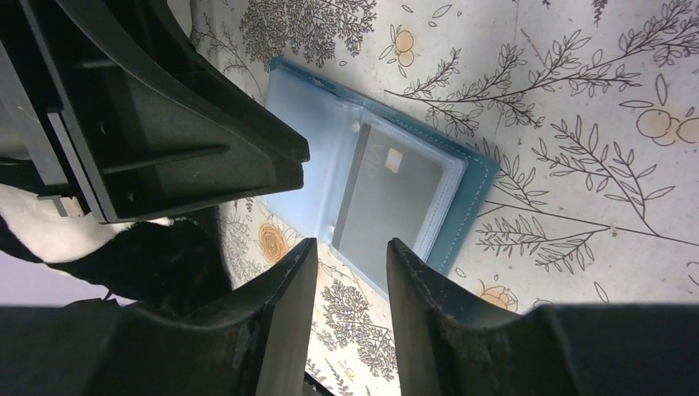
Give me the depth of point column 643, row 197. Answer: Point column 643, row 197 sits about 12.5 centimeters away.
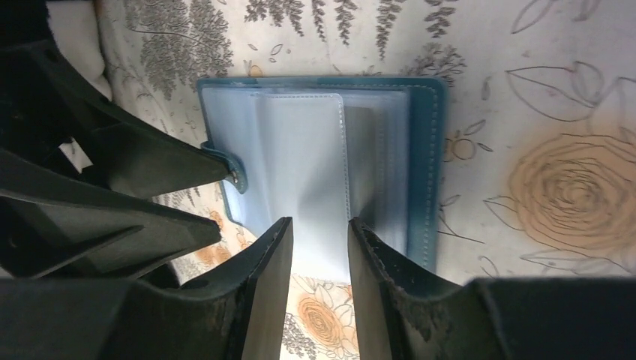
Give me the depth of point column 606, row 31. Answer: Point column 606, row 31 sits about 8.6 centimeters away.
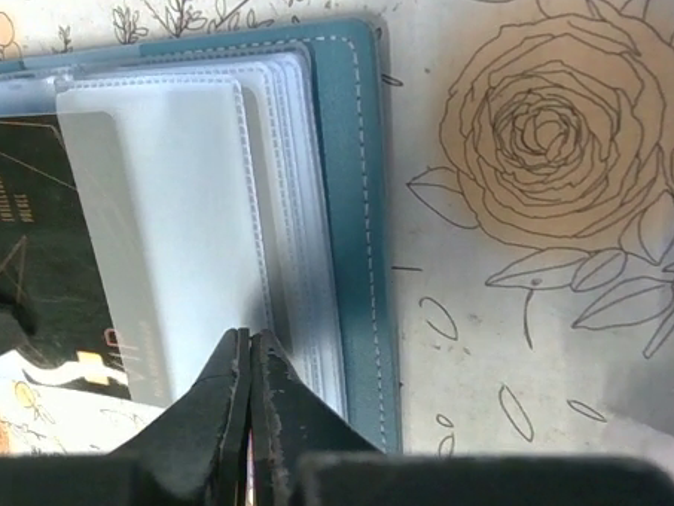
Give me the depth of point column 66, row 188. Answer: Point column 66, row 188 sits about 15.2 centimeters away.
